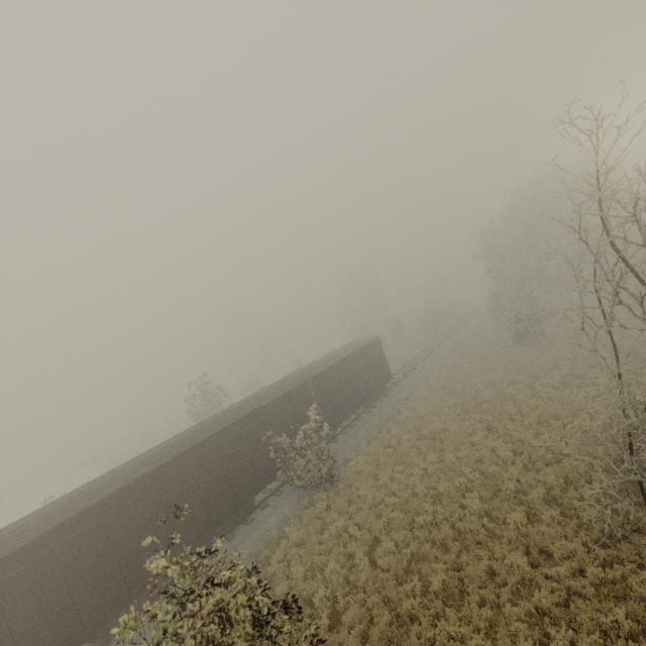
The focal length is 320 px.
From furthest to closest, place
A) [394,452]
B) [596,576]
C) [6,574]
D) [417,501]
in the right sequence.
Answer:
1. [394,452]
2. [417,501]
3. [6,574]
4. [596,576]

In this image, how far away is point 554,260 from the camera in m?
31.8

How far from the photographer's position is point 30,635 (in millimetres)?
9188

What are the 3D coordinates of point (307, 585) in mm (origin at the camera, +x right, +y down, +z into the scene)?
(-538, 9050, 11117)

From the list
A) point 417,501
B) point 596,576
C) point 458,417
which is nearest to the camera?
point 596,576

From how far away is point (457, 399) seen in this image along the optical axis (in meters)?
21.5

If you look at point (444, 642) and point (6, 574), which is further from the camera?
point (6, 574)

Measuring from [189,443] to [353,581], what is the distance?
821 cm

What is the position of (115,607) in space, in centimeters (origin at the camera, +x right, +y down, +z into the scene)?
(-685, 938, 1066)

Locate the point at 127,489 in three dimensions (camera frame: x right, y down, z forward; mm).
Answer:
(-7015, 5964, 11602)

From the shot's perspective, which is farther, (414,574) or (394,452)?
(394,452)

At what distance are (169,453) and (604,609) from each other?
1427 cm

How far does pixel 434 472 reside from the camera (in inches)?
601

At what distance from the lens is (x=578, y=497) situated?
10930 mm

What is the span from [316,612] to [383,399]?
16.7 metres

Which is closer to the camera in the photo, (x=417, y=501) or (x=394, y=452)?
(x=417, y=501)

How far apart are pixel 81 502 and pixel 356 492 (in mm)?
10949

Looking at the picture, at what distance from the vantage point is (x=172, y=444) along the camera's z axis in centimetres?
1411

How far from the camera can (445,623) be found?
8430mm

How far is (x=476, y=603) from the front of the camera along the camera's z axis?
349 inches
